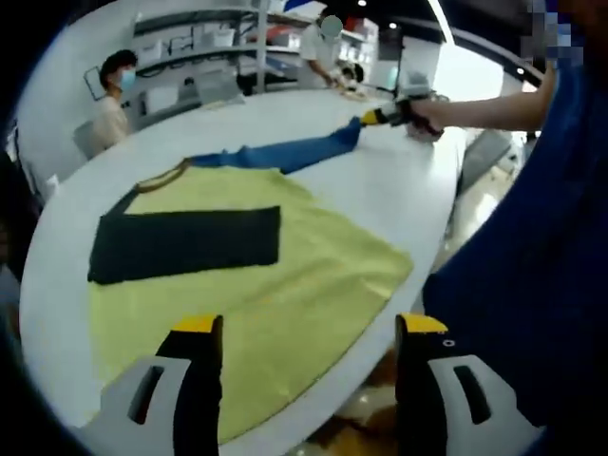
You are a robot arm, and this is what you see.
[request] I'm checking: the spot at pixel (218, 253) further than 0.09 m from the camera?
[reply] Yes.
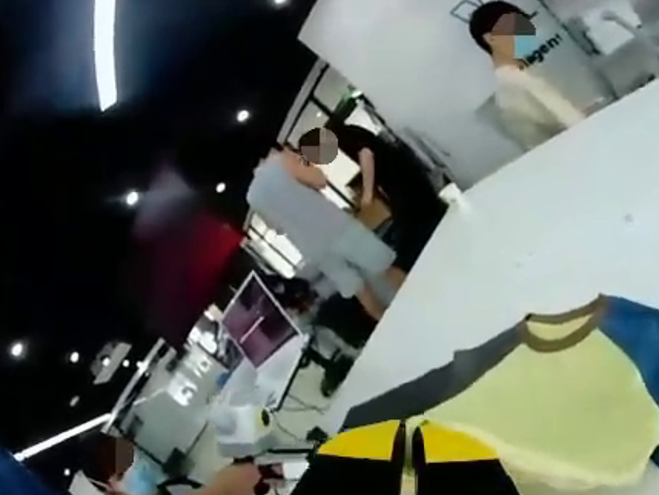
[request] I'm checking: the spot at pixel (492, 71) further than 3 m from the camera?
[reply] No.
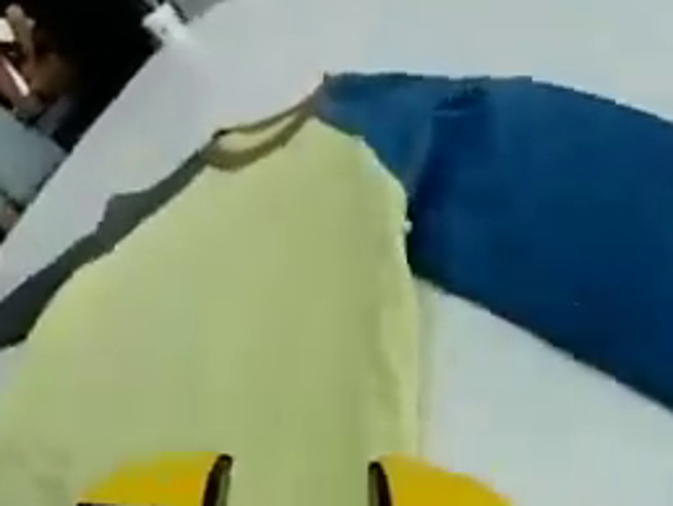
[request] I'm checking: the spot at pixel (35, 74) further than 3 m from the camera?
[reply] No.
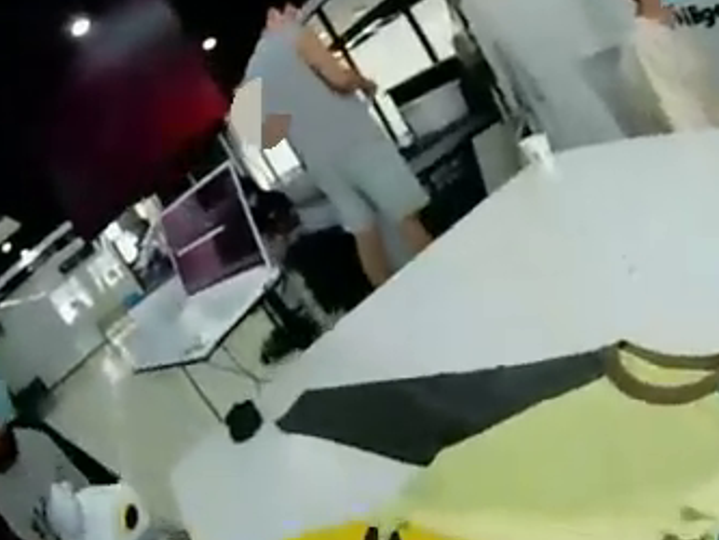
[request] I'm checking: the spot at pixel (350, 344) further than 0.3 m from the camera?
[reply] Yes.
